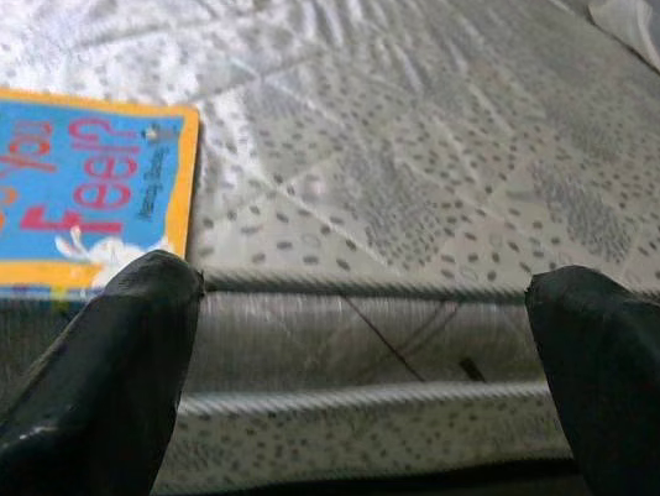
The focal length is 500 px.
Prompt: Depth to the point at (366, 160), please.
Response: 35.2 cm

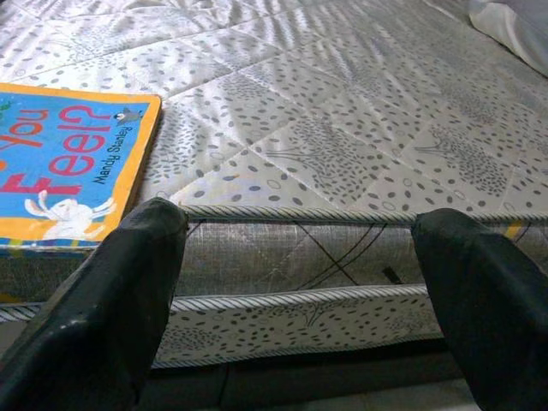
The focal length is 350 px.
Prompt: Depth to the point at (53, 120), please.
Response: 25.7 cm

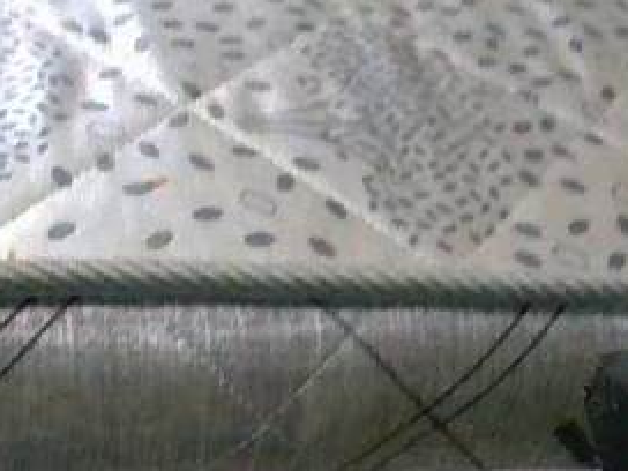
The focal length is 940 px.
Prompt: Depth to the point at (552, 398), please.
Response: 28.4 cm

